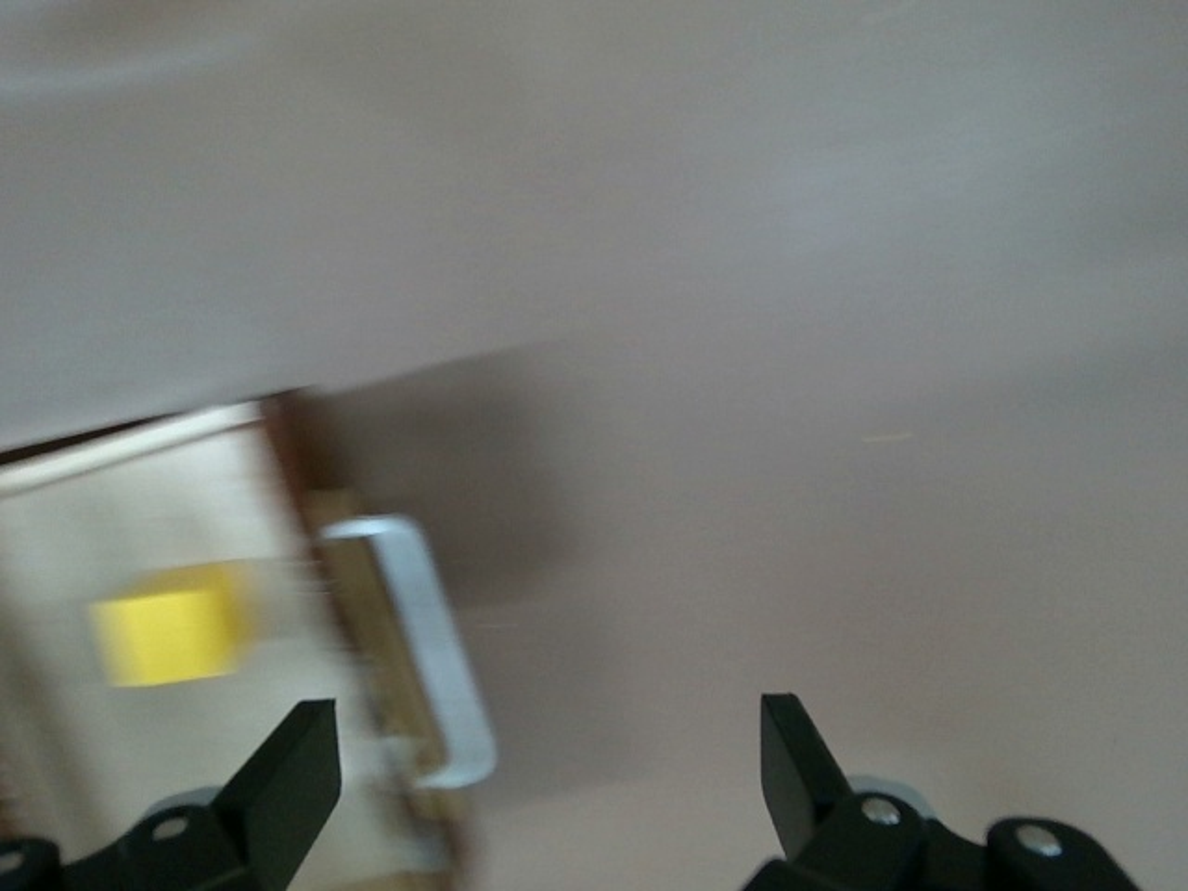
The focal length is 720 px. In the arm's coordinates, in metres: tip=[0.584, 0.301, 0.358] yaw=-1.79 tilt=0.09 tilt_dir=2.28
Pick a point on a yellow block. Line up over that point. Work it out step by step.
Yellow block: at (179, 626)
Spot straight below the gripper: (605, 438)
Offset right in the picture ≈ -0.227 m
Offset up in the picture ≈ -0.076 m
Picture right, in the arm's axes = (cos(yaw), sin(yaw)) = (cos(-1.79), sin(-1.79)) = (-0.217, -0.976)
Picture up, in the arm's axes = (-sin(yaw), cos(yaw)) = (0.976, -0.217)
Move = offset right × picture right + offset up × picture up = -0.227 × (-0.217, -0.976) + (-0.076) × (0.976, -0.217) = (-0.025, 0.238) m
Target = tip + move = (0.584, 0.301) + (-0.025, 0.238) = (0.559, 0.539) m
Distance to move = √((-0.025)² + 0.238²) = 0.239 m
Lined up already (within 0.02 m)? 0.239 ≥ 0.02, so no
